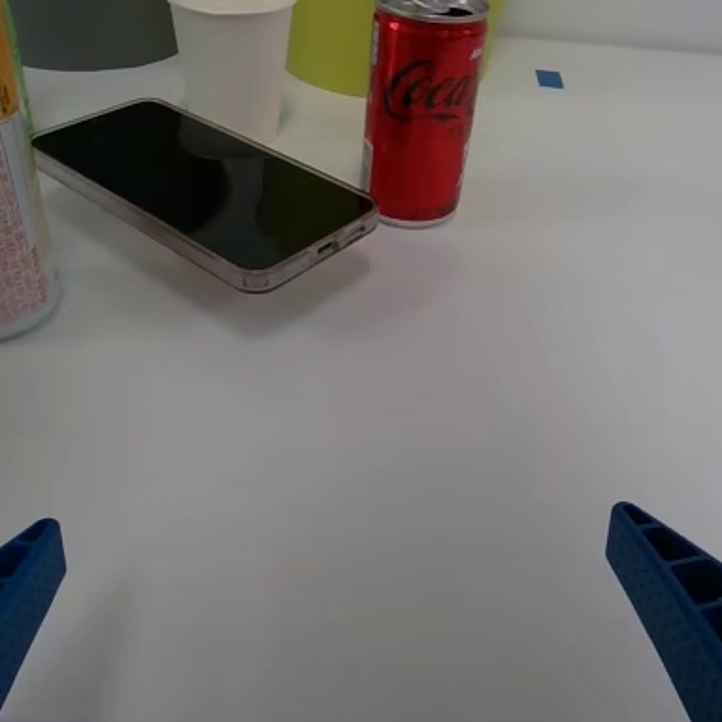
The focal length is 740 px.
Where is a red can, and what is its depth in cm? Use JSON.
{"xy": [426, 106], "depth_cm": 33.3}
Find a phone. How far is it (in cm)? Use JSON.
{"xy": [198, 189], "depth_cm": 31.8}
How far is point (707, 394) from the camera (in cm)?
28.9
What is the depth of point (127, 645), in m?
0.195
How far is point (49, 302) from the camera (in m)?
0.295
